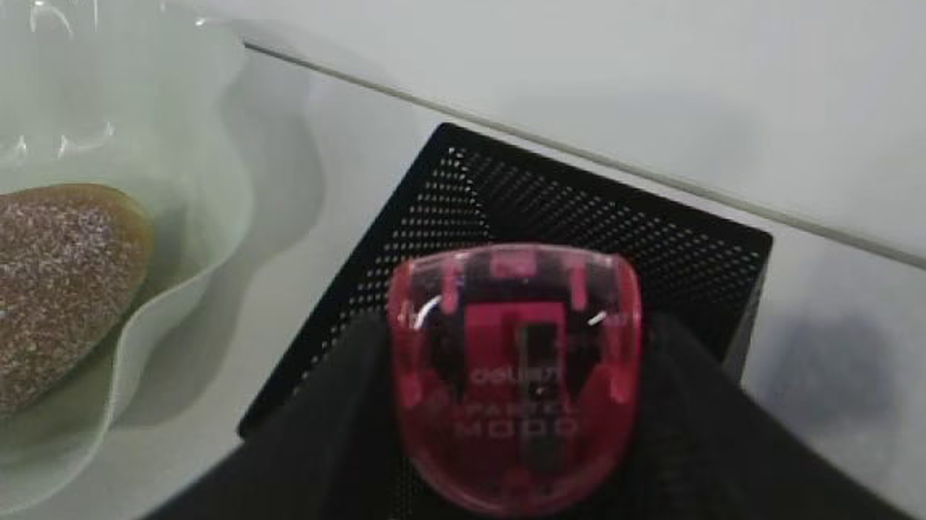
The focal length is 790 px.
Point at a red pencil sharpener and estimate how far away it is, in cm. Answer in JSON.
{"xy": [517, 337], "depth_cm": 11.2}
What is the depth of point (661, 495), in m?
0.098
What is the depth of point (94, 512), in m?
0.244
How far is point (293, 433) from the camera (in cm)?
8.4
